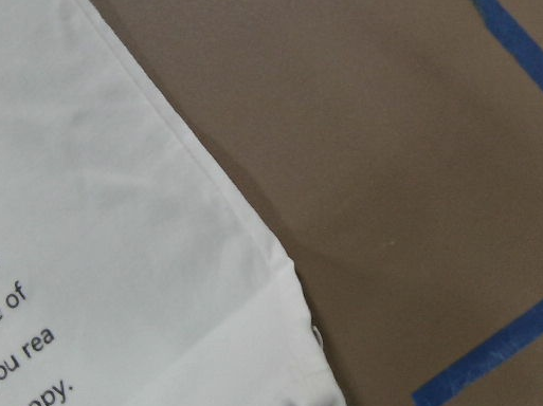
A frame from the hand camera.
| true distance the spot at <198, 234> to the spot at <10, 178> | 9.4 centimeters |
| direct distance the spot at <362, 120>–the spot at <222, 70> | 6.4 centimeters |
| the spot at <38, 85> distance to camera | 22.4 centimeters |
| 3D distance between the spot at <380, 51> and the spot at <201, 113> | 8.0 centimeters |
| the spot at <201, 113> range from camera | 21.3 centimeters |
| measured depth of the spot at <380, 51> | 20.1 centimeters |
